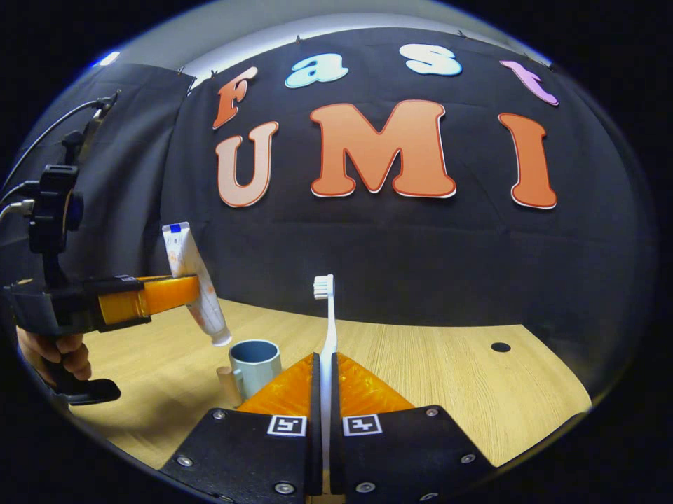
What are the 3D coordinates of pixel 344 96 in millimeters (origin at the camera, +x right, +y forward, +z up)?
(30, 473, 479)

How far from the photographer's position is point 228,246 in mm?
732

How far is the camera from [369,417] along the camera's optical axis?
0.062 metres

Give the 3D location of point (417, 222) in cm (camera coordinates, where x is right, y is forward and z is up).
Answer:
(18.4, 48.5, 7.7)

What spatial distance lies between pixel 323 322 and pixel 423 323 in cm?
25.9

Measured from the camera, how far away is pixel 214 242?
2.498 feet

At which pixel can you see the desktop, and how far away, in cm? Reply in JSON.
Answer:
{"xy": [432, 378], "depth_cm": 29.7}

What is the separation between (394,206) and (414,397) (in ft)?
1.433

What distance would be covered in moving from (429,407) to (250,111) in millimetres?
894

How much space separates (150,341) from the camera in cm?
31.8

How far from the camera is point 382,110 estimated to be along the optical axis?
1.460 ft

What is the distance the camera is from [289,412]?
7.1 cm

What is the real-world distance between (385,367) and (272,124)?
0.776 m

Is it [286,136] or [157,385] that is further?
[286,136]

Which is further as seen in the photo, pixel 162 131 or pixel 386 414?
pixel 162 131

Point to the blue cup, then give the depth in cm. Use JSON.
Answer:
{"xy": [255, 364], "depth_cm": 21.9}

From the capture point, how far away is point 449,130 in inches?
15.70

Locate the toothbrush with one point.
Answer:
(331, 334)

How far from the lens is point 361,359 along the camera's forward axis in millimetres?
375

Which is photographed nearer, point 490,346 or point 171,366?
point 171,366
